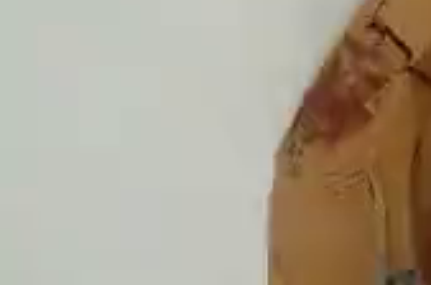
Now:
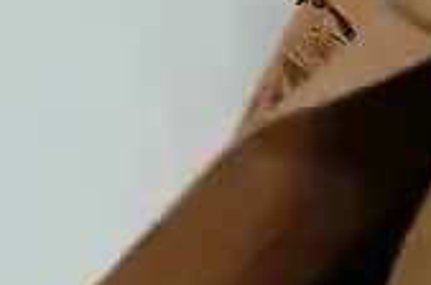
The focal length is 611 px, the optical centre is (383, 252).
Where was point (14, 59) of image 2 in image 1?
[148, 11]
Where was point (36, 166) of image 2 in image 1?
[149, 88]
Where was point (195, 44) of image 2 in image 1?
[274, 17]
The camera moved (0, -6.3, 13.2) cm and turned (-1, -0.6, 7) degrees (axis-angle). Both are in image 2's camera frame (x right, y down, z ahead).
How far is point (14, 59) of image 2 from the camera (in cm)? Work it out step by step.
Match in image 1: (148, 11)
Lens distortion: small
Corrected for the turn = (148, 11) rotated by (1, 0.6, -7) degrees = (125, 30)
Parallax in x = 125 − 14 = 111 px
Pixels from centre = 125 − 383 = -258 px
Depth = (focal length × move right − pixels from centre × move ahead) / parallax = (611 × 0 − (-258) × 13.2) / 111 = (0 − (-3405.6)) / 111 = 3405.6 / 111 = 30.7 cm
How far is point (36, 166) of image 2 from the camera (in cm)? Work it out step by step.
Match in image 1: (149, 88)
Lens distortion: small
Corrected for the turn = (149, 88) rotated by (1, 0.6, -7) degrees = (136, 107)
Parallax in x = 136 − 36 = 100 px
Pixels from centre = 136 − 383 = -247 px
Depth = (focal length × move right − pixels from centre × move ahead) / parallax = (611 × 0 − (-247) × 13.2) / 100 = (0 − (-3260.4)) / 100 = 3260.4 / 100 = 32.6 cm
